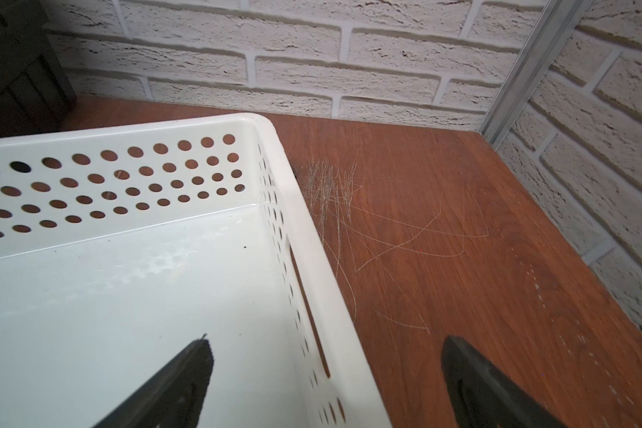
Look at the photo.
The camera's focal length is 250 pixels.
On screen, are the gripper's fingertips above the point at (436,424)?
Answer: yes
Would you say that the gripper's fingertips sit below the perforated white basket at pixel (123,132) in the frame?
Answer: yes
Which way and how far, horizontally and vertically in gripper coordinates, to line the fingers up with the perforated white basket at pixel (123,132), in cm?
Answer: 15.0cm to the left / 5.8cm up
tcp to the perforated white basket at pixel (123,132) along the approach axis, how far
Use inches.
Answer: about 4.7in
